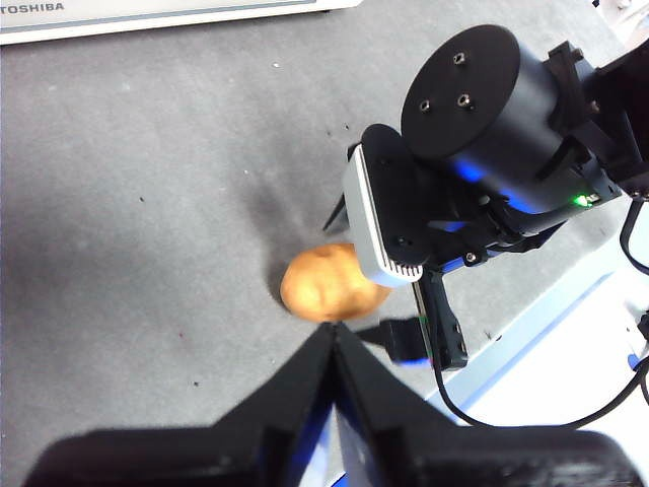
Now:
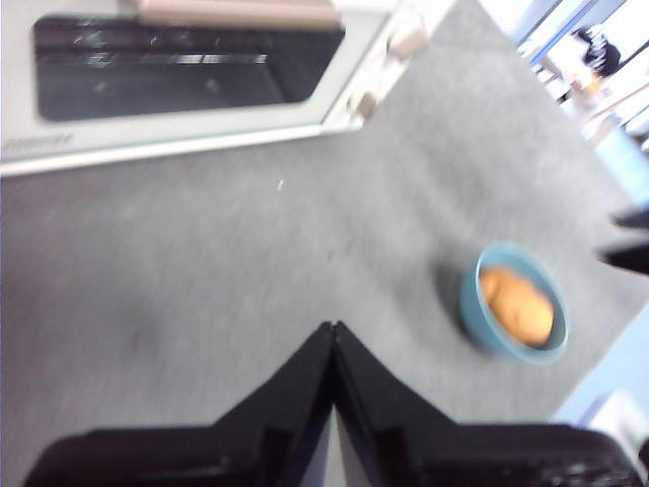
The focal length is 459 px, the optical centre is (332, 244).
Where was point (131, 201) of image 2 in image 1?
[129, 75]
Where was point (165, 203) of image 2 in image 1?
[162, 78]
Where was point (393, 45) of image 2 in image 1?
out of view
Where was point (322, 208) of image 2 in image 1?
[321, 88]
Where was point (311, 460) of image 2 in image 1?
on the gripper
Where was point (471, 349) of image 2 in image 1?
hidden
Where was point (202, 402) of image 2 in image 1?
[208, 256]
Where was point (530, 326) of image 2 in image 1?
hidden
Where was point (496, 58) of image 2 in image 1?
out of view
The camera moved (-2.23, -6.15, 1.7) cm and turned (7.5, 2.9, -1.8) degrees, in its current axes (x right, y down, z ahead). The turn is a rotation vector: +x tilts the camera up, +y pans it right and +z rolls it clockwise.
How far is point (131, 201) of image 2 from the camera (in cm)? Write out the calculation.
Same point in image 1: (129, 75)
Lens distortion: small
Without the rotation = (129, 75) rotated by (-7.5, -2.9, 1.8) degrees = (114, 131)
Parallax in y = 131 - 201 = -70 px
Pixels from centre = 131 - 244 = -113 px
Depth = (focal length · move down - pixels from centre · move ahead) / parallax = (459 · (-6.15) - (-113) · 1.7) / (-70) = (-2822.85 - (-192.1)) / (-70) = -2630.75 / (-70) = 37.6 cm
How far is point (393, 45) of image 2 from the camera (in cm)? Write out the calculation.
Same point in image 1: out of view, so can't triangulate
Depth ≈ 39.9 cm
